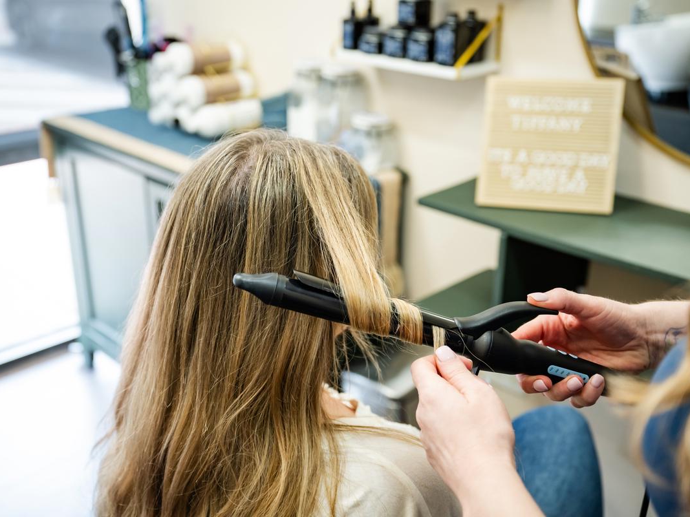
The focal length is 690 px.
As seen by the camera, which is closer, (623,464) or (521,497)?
(521,497)

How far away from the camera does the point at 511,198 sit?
1670mm

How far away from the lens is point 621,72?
1.64m

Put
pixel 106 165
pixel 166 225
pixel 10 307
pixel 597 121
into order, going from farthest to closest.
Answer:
1. pixel 10 307
2. pixel 106 165
3. pixel 597 121
4. pixel 166 225

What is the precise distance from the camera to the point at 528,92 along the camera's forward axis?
1645mm

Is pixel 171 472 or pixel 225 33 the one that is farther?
pixel 225 33

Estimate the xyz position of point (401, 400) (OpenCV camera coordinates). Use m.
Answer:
(0.15, 0.37, 1.81)

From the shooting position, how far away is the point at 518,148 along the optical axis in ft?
5.47

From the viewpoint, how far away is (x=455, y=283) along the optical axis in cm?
192

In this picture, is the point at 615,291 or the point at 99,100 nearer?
the point at 615,291

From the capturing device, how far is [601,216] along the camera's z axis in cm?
162

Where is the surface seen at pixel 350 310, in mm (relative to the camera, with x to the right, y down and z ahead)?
(5, 54, 719)

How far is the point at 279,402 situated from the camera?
92 centimetres

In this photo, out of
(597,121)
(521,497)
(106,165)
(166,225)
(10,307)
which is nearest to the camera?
(521,497)

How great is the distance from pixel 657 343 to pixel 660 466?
560mm

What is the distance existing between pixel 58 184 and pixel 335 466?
79.5 inches

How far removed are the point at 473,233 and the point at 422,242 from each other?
21 cm

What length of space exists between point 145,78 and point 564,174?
5.42ft

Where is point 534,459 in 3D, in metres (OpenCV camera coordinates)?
(0.34, 0.36, 1.24)

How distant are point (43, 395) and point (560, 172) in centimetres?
210

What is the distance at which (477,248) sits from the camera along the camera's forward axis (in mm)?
2063

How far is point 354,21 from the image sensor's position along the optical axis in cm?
195

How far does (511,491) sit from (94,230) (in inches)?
84.3
